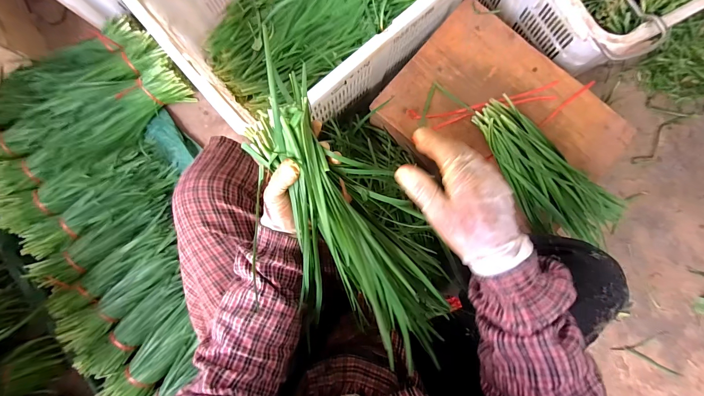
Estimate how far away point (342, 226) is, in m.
0.311
